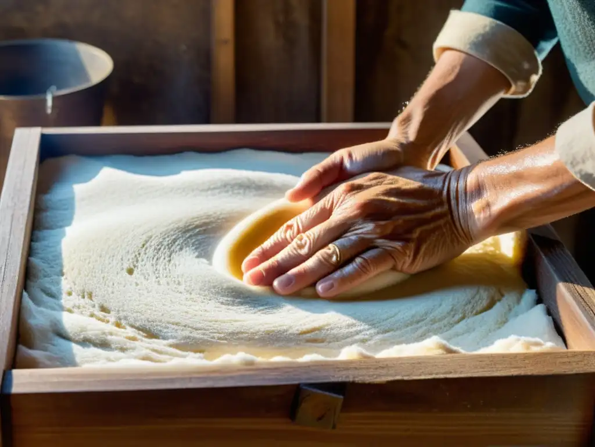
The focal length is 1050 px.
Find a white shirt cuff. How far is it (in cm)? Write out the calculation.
Pixel: (491, 48)
Edge pixels: (446, 21), (539, 75)
Span in the image = √((539 - 446)² + (75 - 21)²) = 108 px
True span ≈ 10.5 cm
Depth = focal length · true span / span in the image = 1050 · 10.5 / 108 = 102.1 cm
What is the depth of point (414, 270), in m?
0.900
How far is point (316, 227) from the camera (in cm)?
90.4
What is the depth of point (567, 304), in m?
0.817
